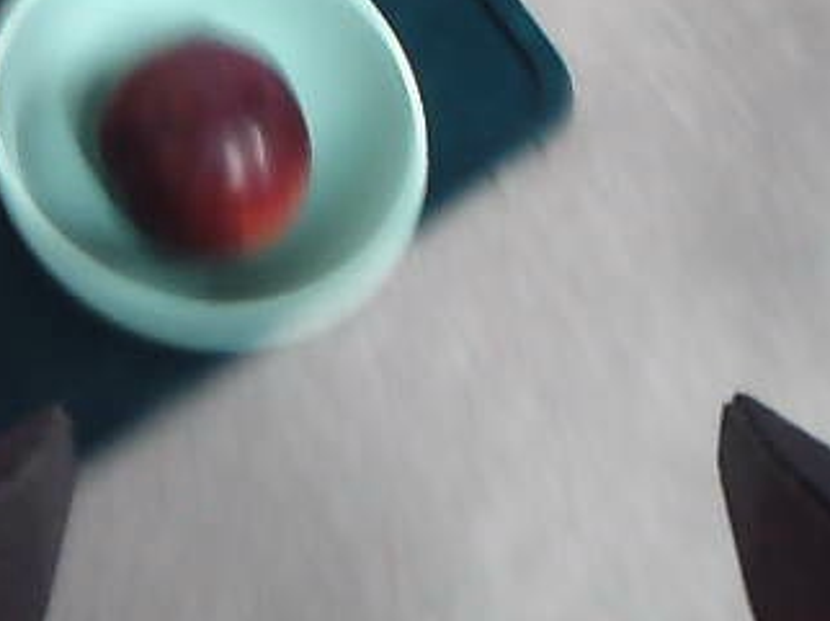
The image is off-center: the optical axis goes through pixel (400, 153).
Q: from the fingertips to the plum, what's the x, y, z offset in metres? axes are x right, y down, z forward.
A: -0.055, -0.031, 0.200
